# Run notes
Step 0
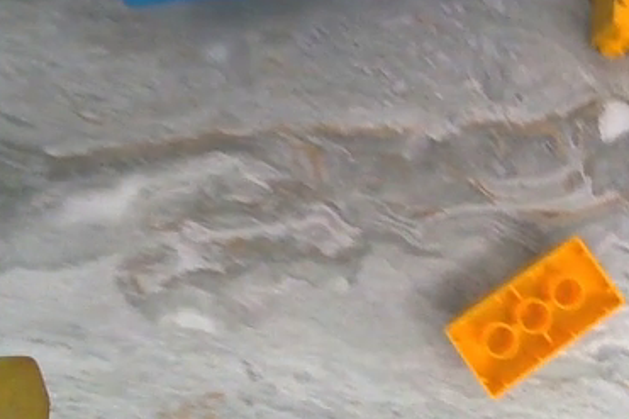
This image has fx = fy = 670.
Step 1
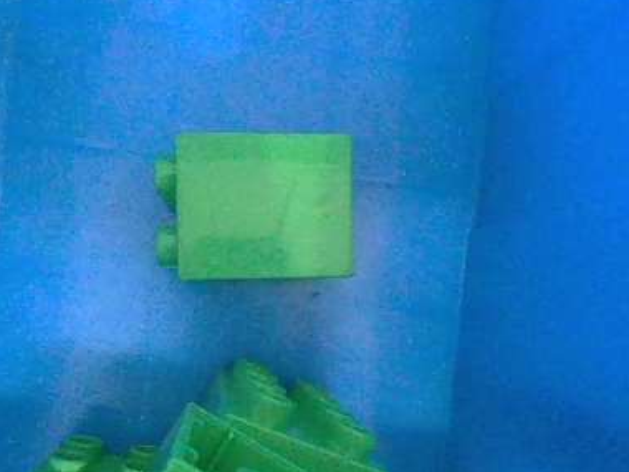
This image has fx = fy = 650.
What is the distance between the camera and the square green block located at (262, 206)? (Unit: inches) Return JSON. {"estimate_in": 5.5}
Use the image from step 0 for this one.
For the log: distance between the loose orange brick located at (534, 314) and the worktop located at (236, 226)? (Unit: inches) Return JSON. {"estimate_in": 5.0}
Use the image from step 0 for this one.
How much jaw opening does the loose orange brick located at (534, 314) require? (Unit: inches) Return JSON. {"estimate_in": 1.3}
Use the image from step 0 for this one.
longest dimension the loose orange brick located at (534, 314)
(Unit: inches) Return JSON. {"estimate_in": 2.5}
